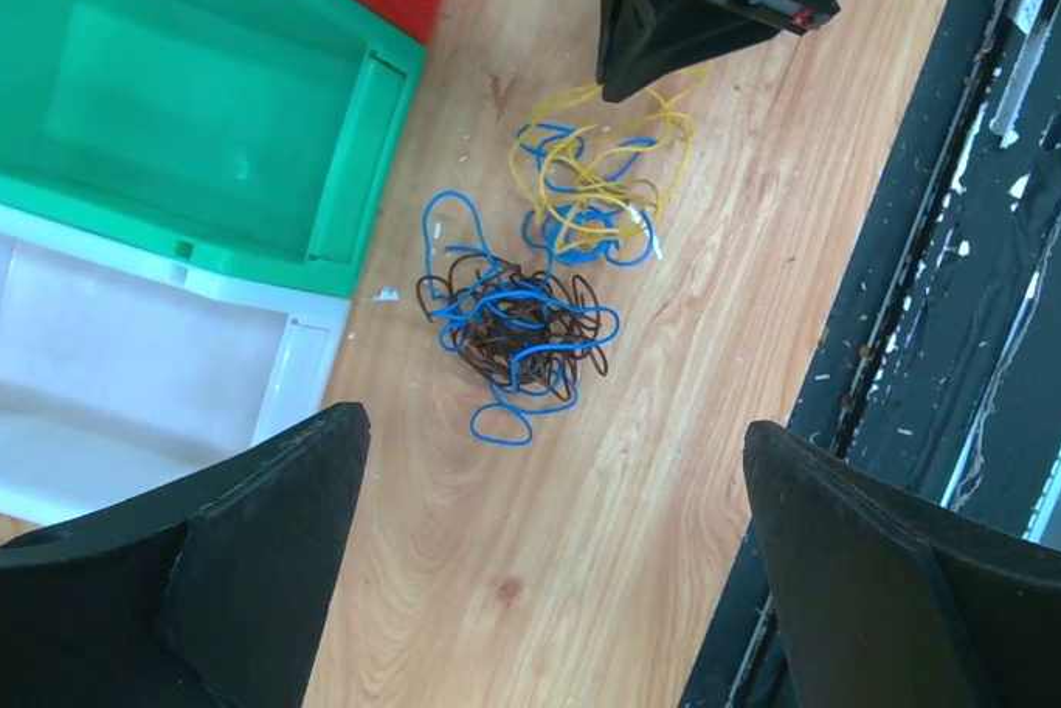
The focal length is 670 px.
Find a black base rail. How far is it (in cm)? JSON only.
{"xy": [973, 274], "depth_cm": 36.4}
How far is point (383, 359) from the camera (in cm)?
34.9
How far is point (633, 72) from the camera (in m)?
0.268
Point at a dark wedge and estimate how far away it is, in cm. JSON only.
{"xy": [670, 33], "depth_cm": 24.4}
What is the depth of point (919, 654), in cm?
7.6
